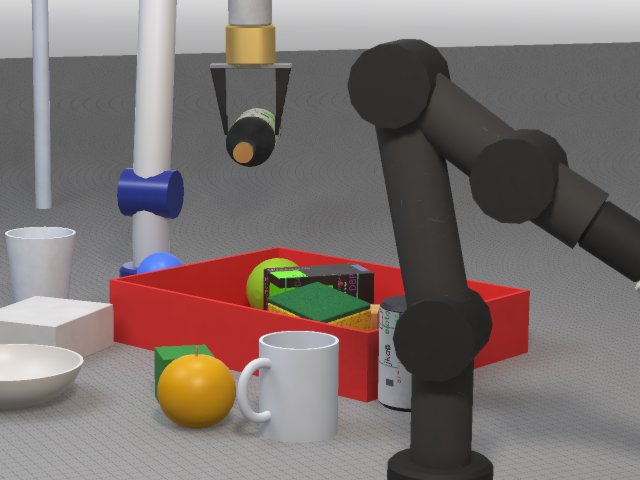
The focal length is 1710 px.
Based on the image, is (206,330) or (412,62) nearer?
(412,62)

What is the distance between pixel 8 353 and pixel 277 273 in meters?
0.36

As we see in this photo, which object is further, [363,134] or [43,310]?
[363,134]

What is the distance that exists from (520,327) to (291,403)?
44.5 cm

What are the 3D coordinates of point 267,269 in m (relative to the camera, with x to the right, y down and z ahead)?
(-0.064, 0.036, 2.087)

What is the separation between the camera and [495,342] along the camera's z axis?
197.3 cm

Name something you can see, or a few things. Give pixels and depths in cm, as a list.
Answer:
- mug [294, 386]: 165.0 cm
- box [58, 324]: 192.0 cm

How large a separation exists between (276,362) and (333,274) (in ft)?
1.38

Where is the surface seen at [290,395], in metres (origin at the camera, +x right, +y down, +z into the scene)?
(-0.028, 0.150, 1.652)

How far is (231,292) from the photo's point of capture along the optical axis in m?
2.21

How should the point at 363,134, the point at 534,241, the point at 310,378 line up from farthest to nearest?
the point at 363,134
the point at 534,241
the point at 310,378

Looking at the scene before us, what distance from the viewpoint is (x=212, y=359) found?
169.5cm

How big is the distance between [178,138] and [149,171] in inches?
69.32

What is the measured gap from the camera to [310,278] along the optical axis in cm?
204.8

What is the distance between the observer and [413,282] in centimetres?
145.0

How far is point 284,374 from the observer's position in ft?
5.41

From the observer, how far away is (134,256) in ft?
7.64

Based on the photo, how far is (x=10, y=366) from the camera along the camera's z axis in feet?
6.07
